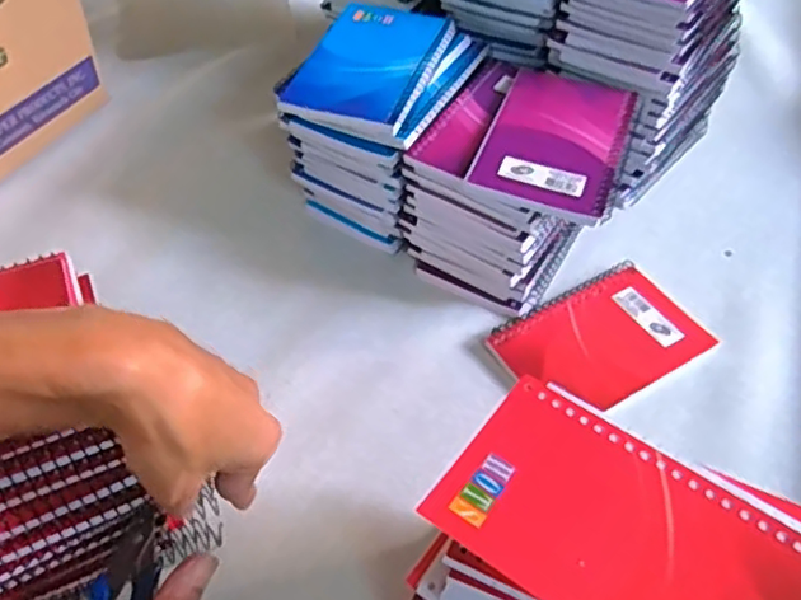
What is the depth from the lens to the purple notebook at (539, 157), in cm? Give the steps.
Edges: (487, 128), (620, 163)
Real span across the line of sight ≈ 8.9 cm
Span in pixels = sqrt((620 - 487)^2 + (163 - 128)^2) = 138 px
Focal length ≈ 760 px
Distance from the camera = focal length * real span / span in pixels = 760 * 8.9 / 138 = 49.0 cm
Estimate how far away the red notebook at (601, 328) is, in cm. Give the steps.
Edges: (486, 338), (716, 344)
Real span across the line of sight ≈ 15.1 cm
Span in pixels = sqrt((716 - 486)^2 + (344 - 338)^2) = 230 px
Distance from the camera = focal length * real span / span in pixels = 760 * 15.1 / 230 = 49.9 cm
